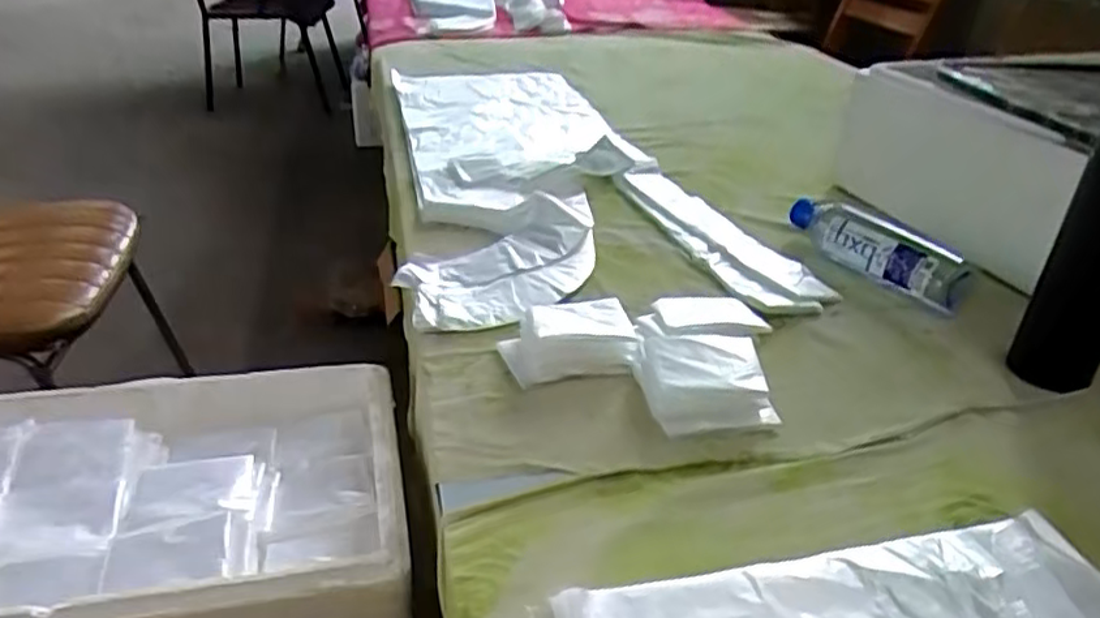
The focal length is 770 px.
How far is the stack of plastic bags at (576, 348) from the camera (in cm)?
66.1
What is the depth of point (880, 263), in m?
0.769
